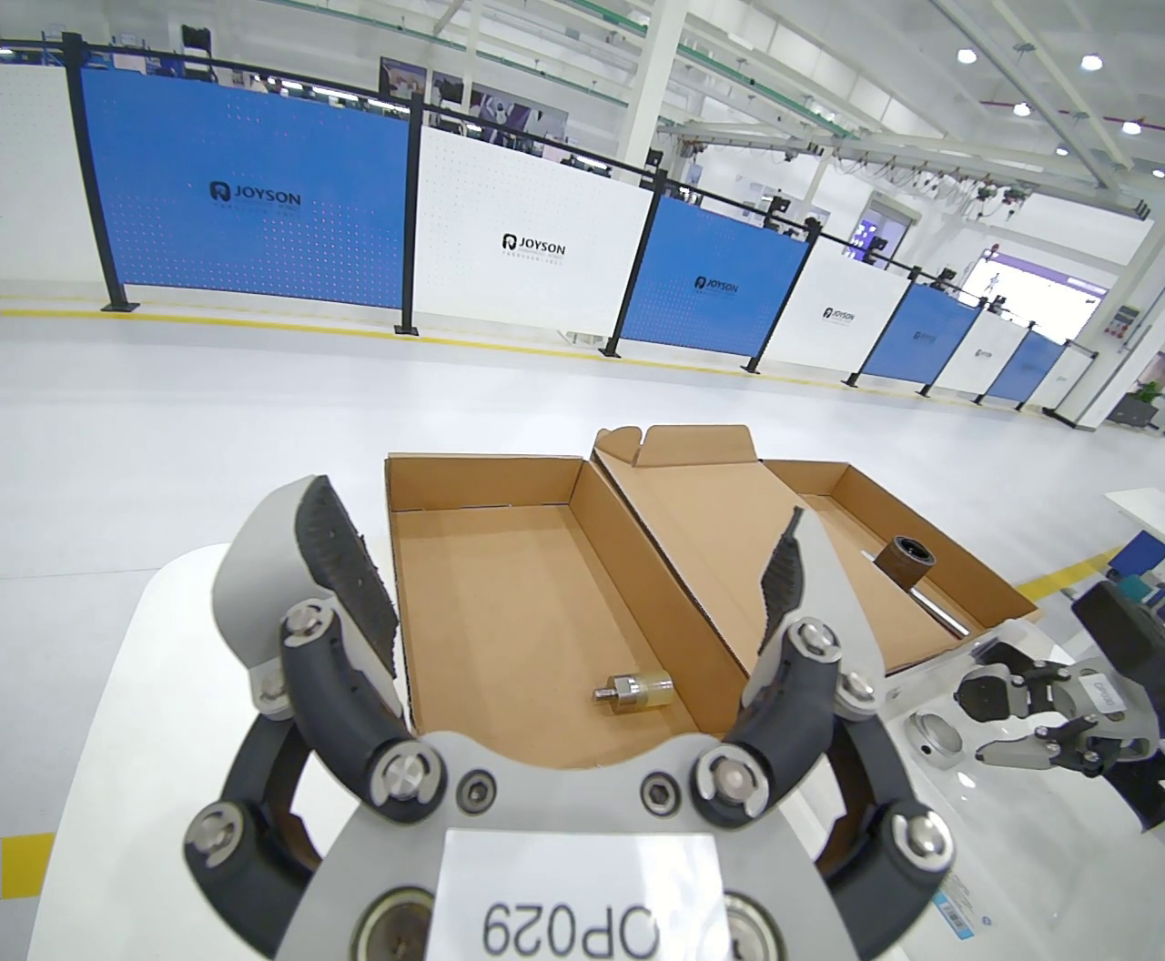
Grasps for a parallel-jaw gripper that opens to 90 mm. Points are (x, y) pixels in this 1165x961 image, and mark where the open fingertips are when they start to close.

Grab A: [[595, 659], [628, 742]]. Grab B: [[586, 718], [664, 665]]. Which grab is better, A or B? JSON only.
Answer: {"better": "A", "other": "blocked"}

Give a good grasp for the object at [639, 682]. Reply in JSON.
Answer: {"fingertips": [[623, 670], [641, 723]]}

